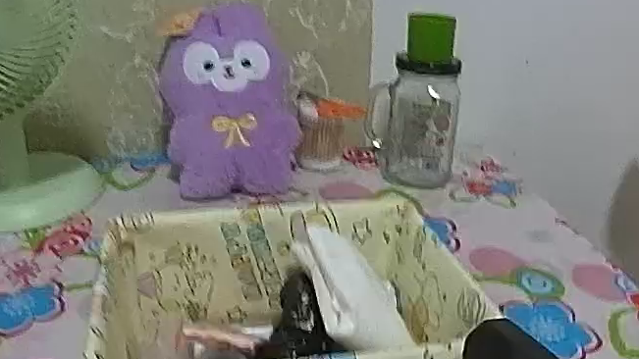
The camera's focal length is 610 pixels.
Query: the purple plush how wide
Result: 12.2 centimetres
